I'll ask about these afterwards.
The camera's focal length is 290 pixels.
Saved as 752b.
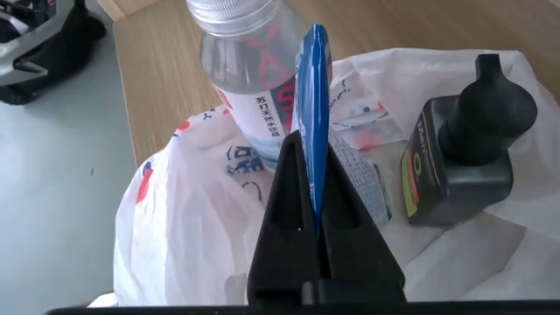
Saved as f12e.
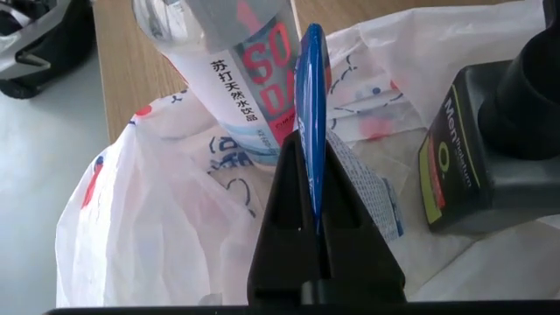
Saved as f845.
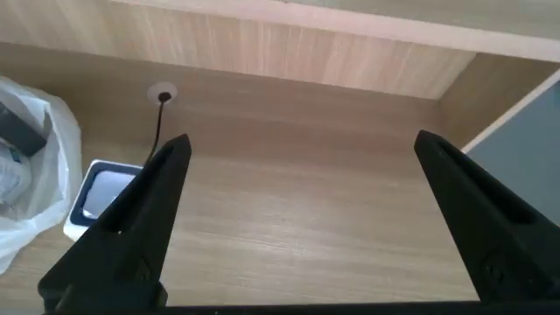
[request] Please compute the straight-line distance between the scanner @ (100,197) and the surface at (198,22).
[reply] 33.5 cm
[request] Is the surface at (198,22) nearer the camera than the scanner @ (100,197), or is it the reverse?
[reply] the scanner @ (100,197)
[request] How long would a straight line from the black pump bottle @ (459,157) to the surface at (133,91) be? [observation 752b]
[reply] 36.7 cm
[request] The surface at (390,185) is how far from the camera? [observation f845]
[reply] 51.9 cm
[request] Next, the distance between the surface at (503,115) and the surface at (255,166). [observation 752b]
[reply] 19.6 cm
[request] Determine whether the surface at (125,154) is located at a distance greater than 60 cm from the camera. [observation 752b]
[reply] yes
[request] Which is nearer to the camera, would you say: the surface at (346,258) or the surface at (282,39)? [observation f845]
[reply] the surface at (346,258)
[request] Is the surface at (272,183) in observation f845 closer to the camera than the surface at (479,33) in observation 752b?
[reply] no
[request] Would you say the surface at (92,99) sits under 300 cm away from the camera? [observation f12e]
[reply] yes
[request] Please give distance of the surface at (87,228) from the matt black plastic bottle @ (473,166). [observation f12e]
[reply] 18.2 cm
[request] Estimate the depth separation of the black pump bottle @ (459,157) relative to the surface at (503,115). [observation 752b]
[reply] 2.4 cm
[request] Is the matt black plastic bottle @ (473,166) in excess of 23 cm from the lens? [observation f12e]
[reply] no
